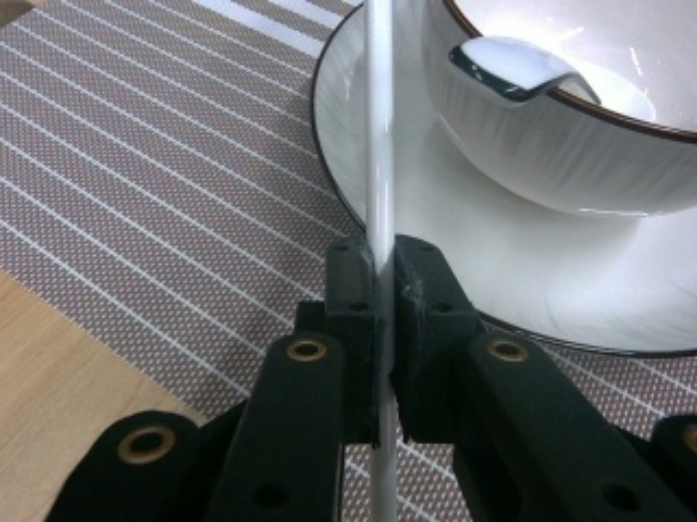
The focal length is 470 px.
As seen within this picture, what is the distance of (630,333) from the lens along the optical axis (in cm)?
13.6

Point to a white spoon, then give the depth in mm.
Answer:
[515,66], 86 mm

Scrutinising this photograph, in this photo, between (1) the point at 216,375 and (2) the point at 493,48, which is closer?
(2) the point at 493,48

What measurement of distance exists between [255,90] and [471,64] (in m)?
0.14

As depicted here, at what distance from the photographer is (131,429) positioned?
0.192 feet

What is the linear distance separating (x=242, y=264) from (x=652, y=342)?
0.408 ft

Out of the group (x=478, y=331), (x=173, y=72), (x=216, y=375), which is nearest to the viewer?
(x=478, y=331)

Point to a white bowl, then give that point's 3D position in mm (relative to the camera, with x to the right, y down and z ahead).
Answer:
(639, 153), at (66, -24, 108)

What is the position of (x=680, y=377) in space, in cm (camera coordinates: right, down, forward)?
(10.6, 3.7, 15.3)

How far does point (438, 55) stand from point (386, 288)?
7.4cm

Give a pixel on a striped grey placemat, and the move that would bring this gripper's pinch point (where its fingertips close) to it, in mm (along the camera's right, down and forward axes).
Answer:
[94, 183], offset (-102, -37, 61)

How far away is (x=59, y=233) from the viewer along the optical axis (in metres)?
0.16

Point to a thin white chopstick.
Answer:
[375, 153]

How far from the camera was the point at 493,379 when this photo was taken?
0.218ft

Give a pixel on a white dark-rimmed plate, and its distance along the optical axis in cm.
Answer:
[552, 294], 15.4 cm

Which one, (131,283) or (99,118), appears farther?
(99,118)

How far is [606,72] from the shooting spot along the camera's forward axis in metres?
0.17

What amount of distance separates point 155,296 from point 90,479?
109mm

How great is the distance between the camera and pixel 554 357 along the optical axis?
6.04 inches

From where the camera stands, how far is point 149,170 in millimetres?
179

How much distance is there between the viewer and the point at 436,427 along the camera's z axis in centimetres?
8.2

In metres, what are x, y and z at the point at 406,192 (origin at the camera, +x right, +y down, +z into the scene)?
(0.020, -0.025, 0.170)
